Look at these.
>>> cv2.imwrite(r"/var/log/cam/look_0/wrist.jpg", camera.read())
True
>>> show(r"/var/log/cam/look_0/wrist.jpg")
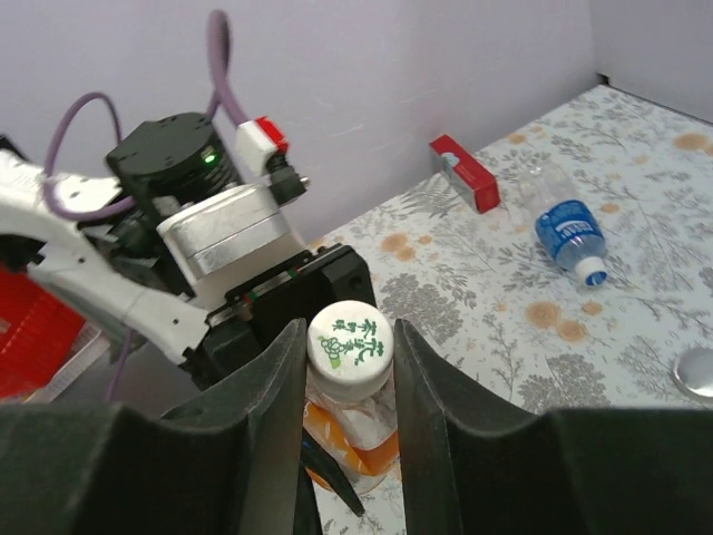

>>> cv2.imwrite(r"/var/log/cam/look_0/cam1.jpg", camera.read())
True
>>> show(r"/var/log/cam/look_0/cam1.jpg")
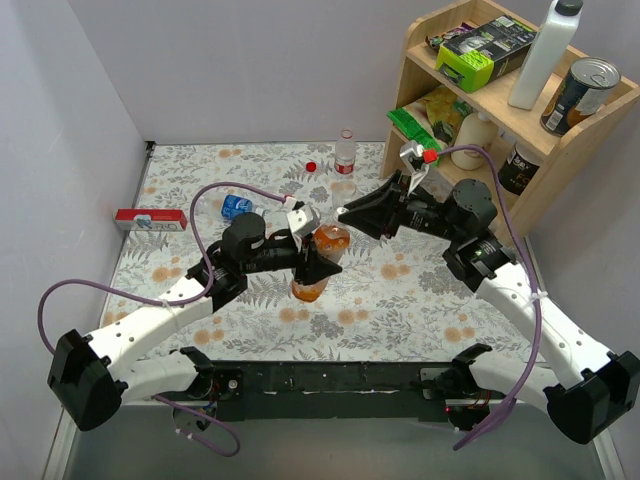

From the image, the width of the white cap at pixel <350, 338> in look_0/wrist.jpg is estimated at 2 cm.
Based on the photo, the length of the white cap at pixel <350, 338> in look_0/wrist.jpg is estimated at 3 cm.
